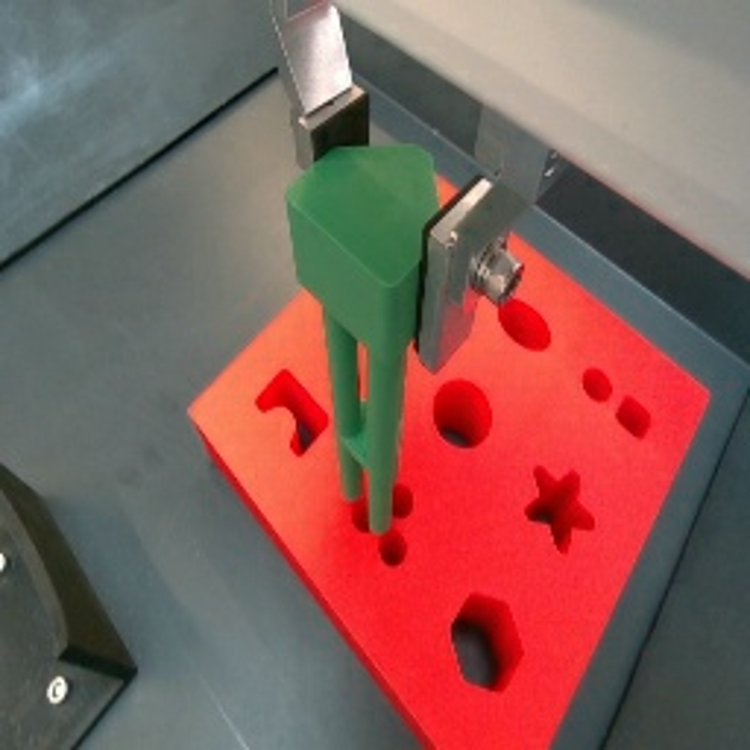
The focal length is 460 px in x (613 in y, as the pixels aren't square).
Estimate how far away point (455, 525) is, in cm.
24.8
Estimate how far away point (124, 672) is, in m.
0.251
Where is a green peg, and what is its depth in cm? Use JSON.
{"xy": [358, 218], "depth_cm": 13.1}
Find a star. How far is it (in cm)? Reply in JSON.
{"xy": [558, 505], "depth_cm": 27.9}
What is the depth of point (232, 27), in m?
0.472
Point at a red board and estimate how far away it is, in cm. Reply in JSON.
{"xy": [575, 432], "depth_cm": 27.1}
